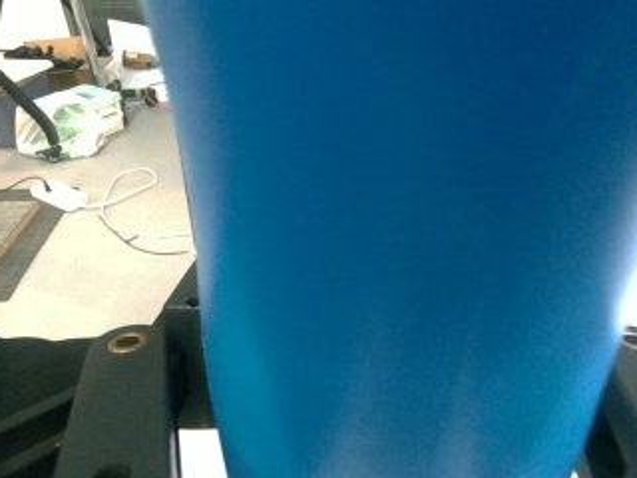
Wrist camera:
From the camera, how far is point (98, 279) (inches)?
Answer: ~60.5 in
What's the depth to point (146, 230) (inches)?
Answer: ~69.8 in
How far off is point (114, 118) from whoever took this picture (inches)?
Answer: ~108.8 in
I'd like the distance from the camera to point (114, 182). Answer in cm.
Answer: ~215.4 cm
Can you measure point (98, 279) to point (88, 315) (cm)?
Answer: ~18.1 cm
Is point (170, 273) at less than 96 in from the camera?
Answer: yes
